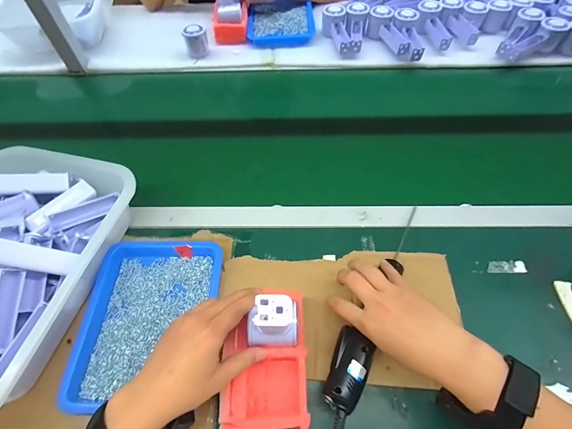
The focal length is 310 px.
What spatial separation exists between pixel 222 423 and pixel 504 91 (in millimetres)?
923

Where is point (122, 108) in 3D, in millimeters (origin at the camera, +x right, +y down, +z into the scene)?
(-513, -335, 952)

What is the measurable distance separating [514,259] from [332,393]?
1.140 ft

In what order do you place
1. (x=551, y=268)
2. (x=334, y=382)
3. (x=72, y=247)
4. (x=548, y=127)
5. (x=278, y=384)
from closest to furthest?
(x=334, y=382) < (x=278, y=384) < (x=72, y=247) < (x=551, y=268) < (x=548, y=127)

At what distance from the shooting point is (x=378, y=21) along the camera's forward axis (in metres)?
0.762

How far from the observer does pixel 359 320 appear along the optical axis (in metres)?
0.350

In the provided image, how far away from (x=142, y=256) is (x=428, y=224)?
1.491 ft

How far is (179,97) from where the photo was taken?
102.5cm

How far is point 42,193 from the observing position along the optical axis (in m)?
0.465

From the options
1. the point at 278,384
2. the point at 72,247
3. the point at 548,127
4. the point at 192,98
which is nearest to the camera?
the point at 278,384

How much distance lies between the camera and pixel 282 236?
0.506 meters

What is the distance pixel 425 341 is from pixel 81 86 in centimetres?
99.3

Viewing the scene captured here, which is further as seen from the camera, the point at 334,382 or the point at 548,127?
the point at 548,127

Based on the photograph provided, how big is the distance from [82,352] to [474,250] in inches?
22.43

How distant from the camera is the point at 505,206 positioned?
529mm

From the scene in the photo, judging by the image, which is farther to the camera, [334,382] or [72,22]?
[72,22]

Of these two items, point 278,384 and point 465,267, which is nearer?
point 278,384

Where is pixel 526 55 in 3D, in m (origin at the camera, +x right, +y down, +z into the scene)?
(0.562, -0.373, 0.731)

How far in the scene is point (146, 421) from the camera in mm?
283

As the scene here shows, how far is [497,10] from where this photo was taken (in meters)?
0.744

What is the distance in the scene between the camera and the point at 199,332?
0.313m

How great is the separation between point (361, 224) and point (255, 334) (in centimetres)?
25.6

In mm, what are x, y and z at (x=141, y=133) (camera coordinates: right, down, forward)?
(-324, -180, 678)
